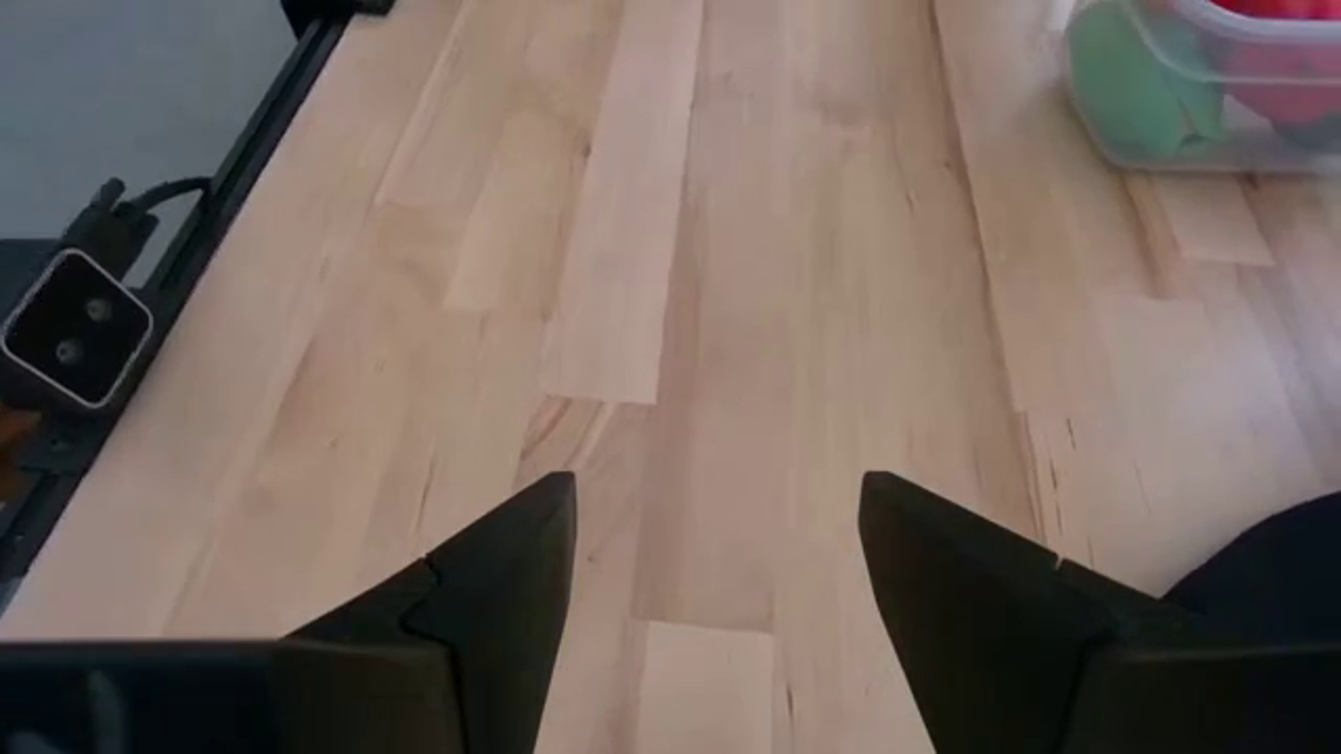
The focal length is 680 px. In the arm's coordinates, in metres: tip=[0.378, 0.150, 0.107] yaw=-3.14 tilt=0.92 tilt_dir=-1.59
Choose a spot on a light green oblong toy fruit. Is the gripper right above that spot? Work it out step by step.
Light green oblong toy fruit: pixel (1153, 112)
Going straight down, the gripper lands at: (687, 650)
Gap right in the image ≈ 0.215 m
Gap up in the image ≈ 0.228 m
Image right, in the arm's axes = (cos(yaw), sin(yaw)) = (cos(-3.14), sin(-3.14)) = (-1.000, -0.002)
Image up, in the arm's axes = (-sin(yaw), cos(yaw)) = (0.002, -1.000)
Move = gap right × image right + gap up × image up = 0.215 × (-1.000, -0.002) + 0.228 × (0.002, -1.000) = (-0.215, -0.228) m
Goal = tip + move = (0.378, 0.150) + (-0.215, -0.228) = (0.163, -0.078) m
Length of the move = √((-0.215)² + (-0.228)²) = 0.313 m
Lined up (within 0.02 m)? 0.313 ≥ 0.02, so no
